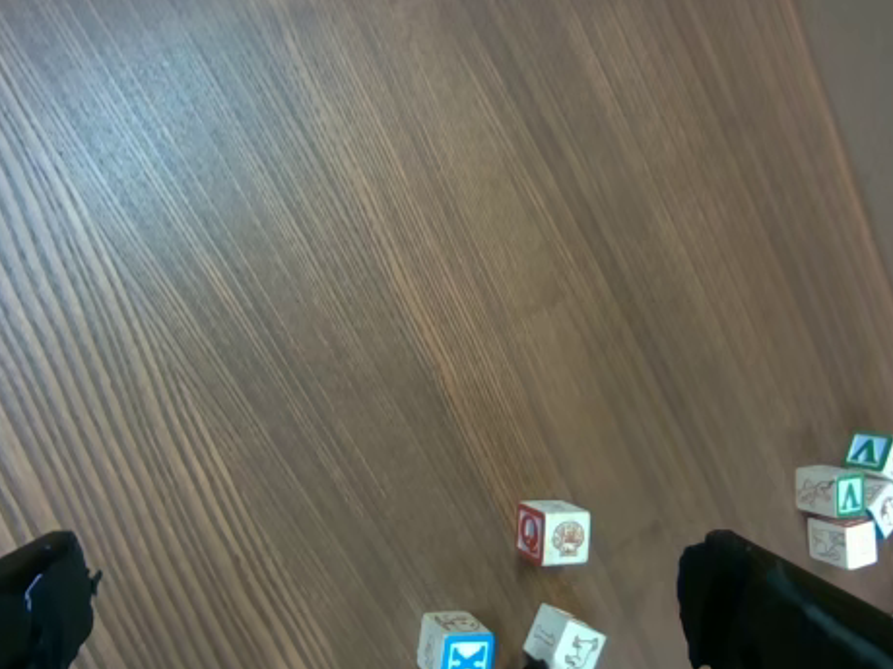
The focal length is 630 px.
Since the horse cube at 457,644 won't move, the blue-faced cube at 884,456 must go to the left in the image to meet it.
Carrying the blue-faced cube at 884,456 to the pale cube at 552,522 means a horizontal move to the left in the frame.
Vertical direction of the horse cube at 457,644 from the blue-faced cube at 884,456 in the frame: down
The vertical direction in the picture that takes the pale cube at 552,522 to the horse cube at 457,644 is down.
